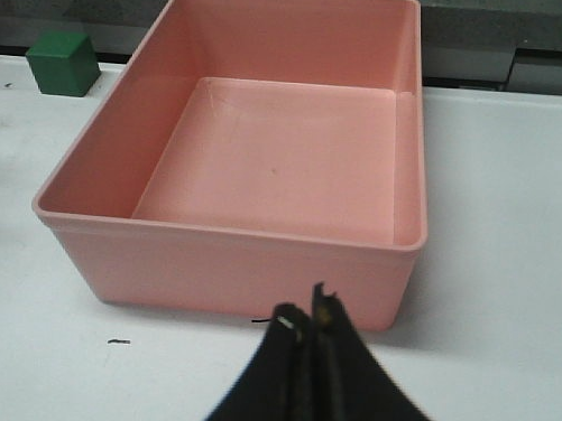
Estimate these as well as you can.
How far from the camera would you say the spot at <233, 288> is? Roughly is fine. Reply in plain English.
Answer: 37 centimetres, roughly.
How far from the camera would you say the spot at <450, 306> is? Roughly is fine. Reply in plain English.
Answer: 40 centimetres, roughly.
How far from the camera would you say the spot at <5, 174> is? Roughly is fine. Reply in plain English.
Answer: 52 centimetres, roughly.
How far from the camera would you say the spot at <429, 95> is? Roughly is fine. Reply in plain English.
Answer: 58 centimetres, roughly.
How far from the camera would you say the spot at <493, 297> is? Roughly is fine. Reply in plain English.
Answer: 41 centimetres, roughly.
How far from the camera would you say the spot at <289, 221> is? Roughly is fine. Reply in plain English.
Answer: 46 centimetres, roughly.
